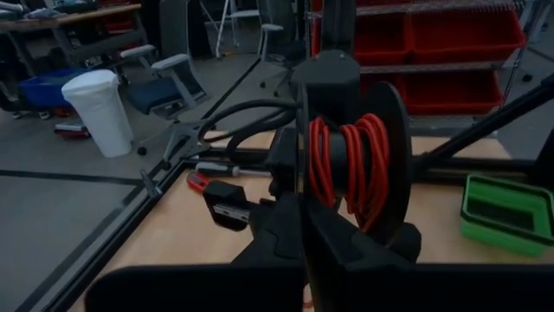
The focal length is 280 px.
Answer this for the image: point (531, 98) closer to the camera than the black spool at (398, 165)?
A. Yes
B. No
B
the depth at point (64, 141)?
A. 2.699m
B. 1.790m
A
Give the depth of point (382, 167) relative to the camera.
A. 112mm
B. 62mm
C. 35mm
A
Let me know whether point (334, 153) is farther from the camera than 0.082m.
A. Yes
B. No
A
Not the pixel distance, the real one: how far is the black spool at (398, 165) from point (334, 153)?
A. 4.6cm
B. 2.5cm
B
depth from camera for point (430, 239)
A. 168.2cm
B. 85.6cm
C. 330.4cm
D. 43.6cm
D
